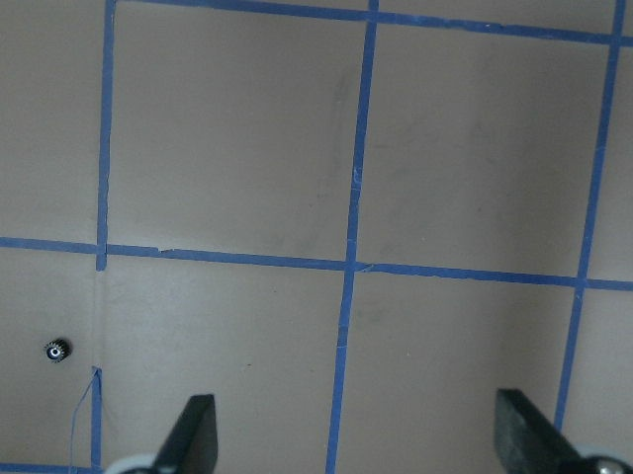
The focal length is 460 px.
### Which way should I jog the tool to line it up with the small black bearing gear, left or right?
Left.

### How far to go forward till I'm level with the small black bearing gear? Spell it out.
Twenty-nine centimetres.

